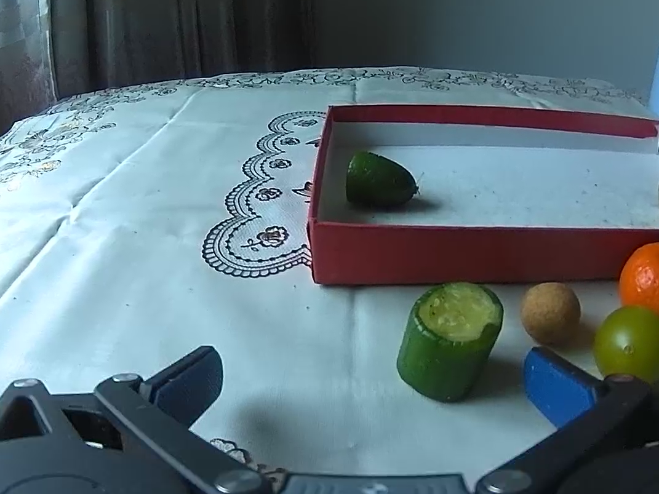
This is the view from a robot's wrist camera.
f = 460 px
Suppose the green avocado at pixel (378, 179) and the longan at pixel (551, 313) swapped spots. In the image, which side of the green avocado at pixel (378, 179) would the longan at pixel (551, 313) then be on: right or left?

left

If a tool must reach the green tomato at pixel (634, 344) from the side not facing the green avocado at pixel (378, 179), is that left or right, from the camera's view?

right

